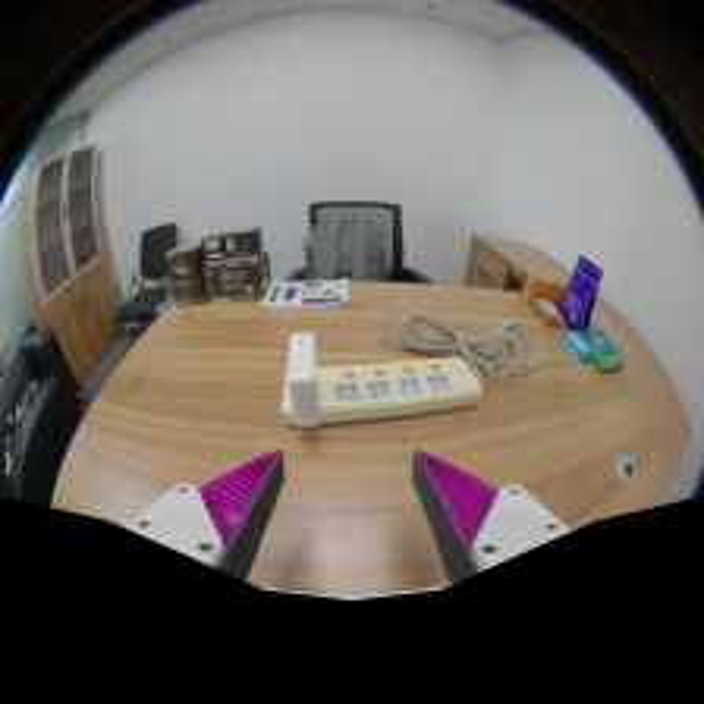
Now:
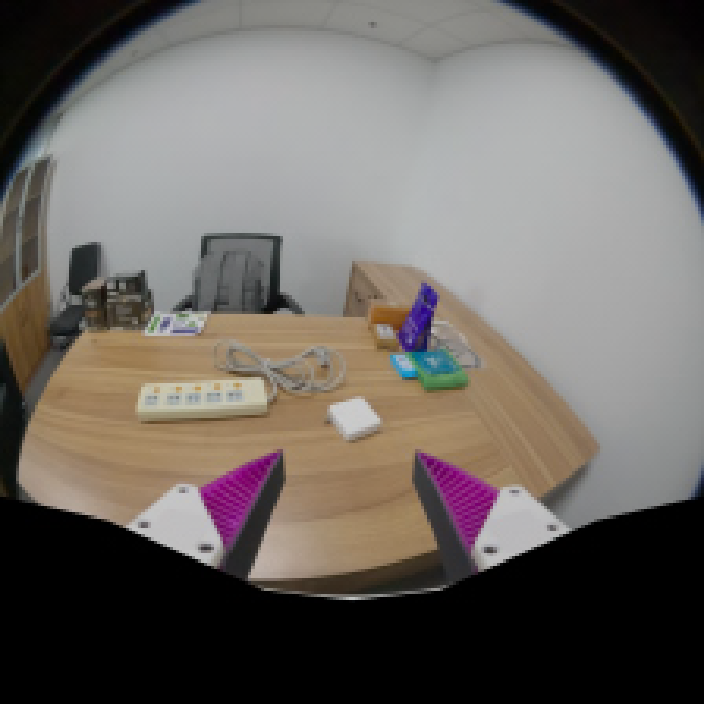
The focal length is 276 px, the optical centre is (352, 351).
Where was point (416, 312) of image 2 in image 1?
[576, 287]
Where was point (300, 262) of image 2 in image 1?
[409, 237]
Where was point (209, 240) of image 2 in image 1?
[317, 209]
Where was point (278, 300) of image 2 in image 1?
[402, 274]
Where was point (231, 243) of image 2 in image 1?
[344, 211]
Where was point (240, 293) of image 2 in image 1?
[364, 264]
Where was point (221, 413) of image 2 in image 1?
[426, 406]
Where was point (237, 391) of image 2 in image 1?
[438, 375]
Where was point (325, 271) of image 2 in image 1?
[436, 247]
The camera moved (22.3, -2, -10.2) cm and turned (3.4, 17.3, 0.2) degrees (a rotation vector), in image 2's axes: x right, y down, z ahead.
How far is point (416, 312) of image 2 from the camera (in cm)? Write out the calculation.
Same point in image 1: (576, 287)
Lens distortion: too large to triangulate
Depth by eye ≈ 78.6 cm
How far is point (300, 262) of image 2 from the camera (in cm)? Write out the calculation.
Same point in image 1: (409, 237)
Lens distortion: too large to triangulate
Depth by eye ≈ 185.1 cm
